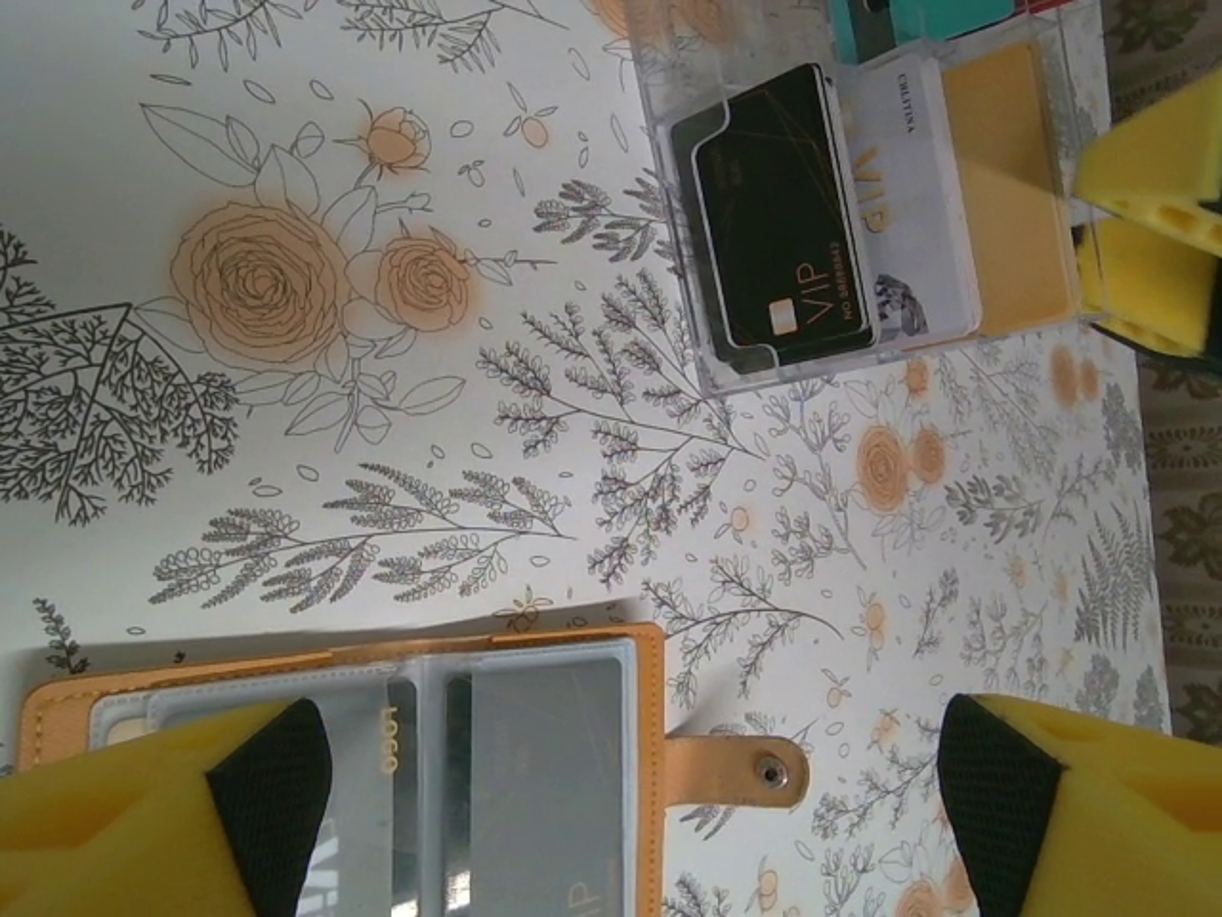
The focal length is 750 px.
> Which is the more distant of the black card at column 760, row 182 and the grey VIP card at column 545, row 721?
the black card
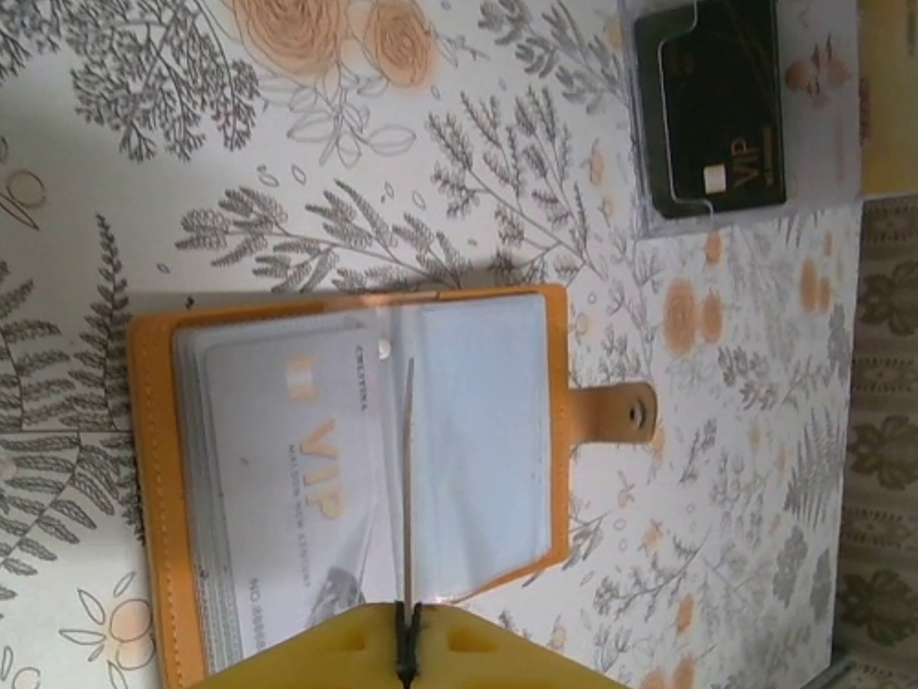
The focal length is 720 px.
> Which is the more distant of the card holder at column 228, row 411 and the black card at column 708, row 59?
the black card
